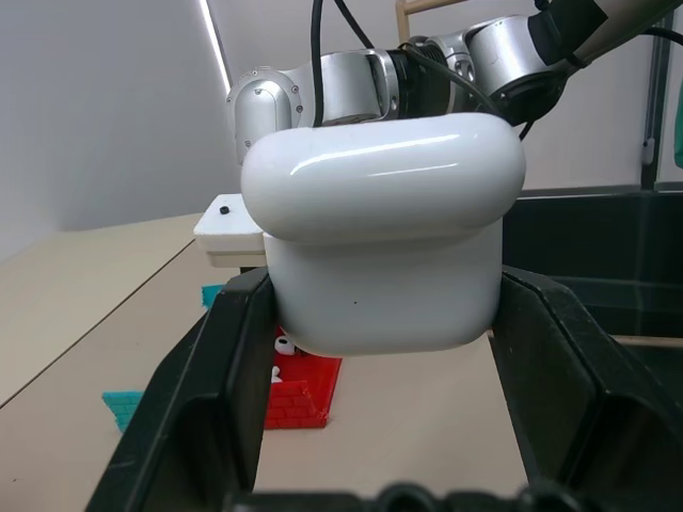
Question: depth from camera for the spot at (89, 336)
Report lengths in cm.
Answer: 41.9 centimetres.

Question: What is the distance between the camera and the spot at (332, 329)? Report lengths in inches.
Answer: 3.5 inches.

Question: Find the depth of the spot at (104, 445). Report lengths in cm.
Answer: 27.0 centimetres.

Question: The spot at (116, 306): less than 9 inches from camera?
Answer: No.

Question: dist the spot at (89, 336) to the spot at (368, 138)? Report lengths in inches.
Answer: 17.5 inches.

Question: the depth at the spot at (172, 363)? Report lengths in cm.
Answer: 6.5 centimetres.

